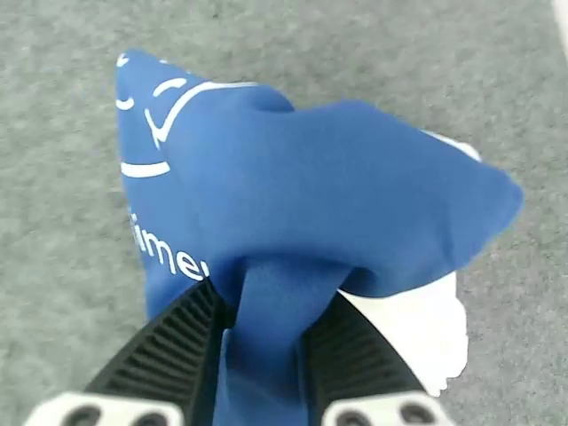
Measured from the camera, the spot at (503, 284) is 32.6 centimetres away.
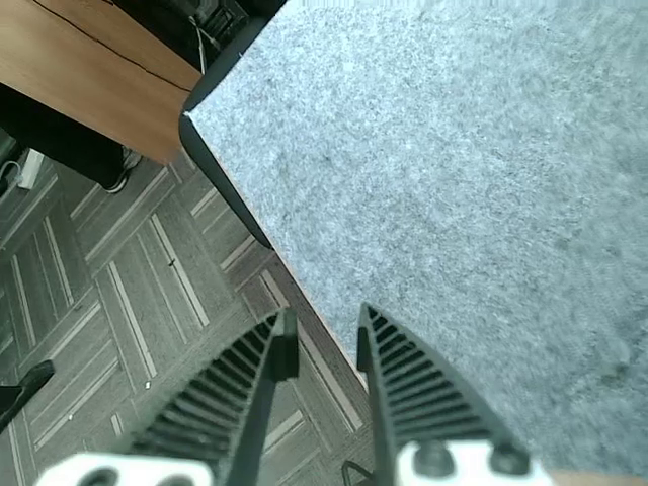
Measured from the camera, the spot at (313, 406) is 106.1 centimetres away.
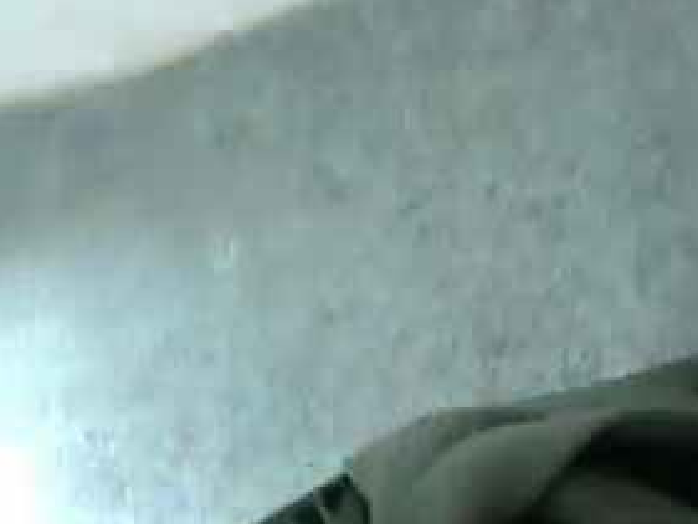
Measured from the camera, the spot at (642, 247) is 39.5 centimetres away.
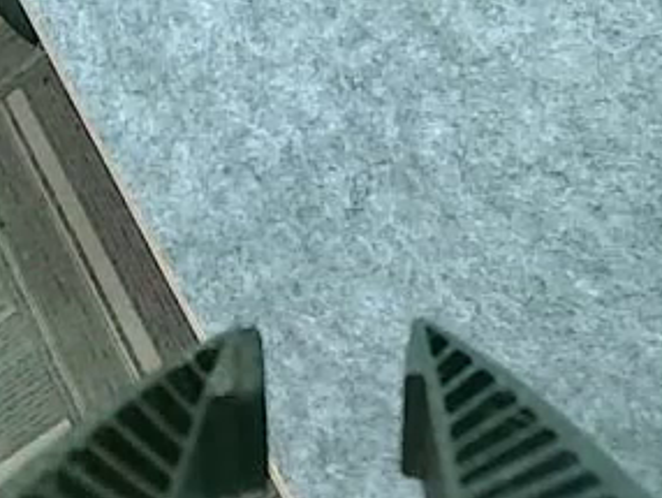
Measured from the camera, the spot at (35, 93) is 113.6 centimetres away.
